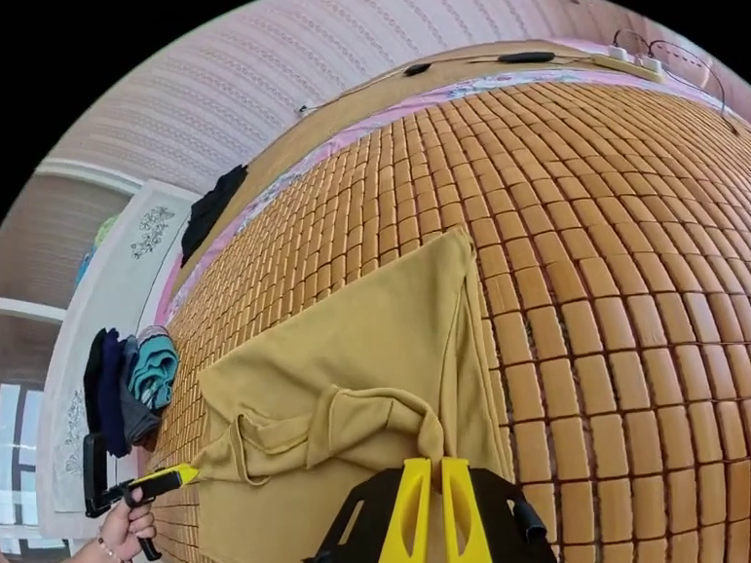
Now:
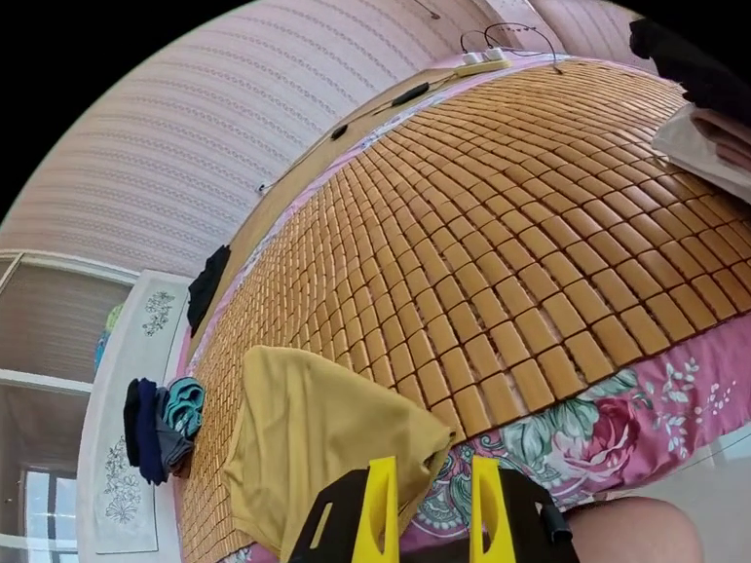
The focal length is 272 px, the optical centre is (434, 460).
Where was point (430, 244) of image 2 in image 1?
[571, 383]
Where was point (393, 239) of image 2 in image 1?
[502, 312]
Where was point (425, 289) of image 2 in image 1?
[543, 481]
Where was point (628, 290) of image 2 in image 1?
out of view
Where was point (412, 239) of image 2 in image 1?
[541, 341]
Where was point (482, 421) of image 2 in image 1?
out of view
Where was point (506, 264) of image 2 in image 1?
[666, 513]
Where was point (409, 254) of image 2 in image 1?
[530, 377]
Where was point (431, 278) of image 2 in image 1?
[558, 462]
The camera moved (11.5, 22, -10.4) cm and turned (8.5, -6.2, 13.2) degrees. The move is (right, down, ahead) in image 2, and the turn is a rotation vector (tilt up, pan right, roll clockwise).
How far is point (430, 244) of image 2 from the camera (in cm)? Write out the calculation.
Same point in image 1: (571, 383)
Lens distortion: too large to triangulate
Depth ≈ 28.6 cm
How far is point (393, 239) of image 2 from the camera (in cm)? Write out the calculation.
Same point in image 1: (502, 312)
Lens distortion: too large to triangulate
Depth ≈ 32.3 cm
